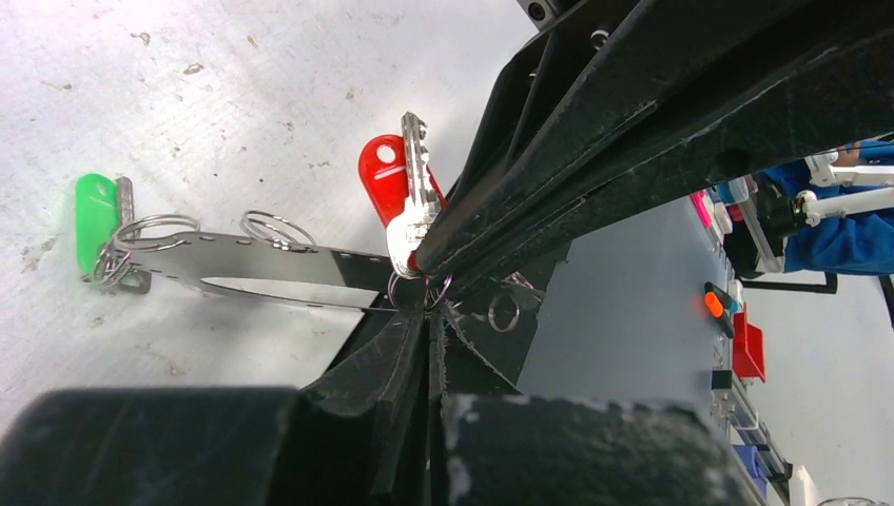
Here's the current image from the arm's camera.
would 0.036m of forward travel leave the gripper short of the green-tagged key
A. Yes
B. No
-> A
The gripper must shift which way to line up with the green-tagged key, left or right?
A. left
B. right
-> A
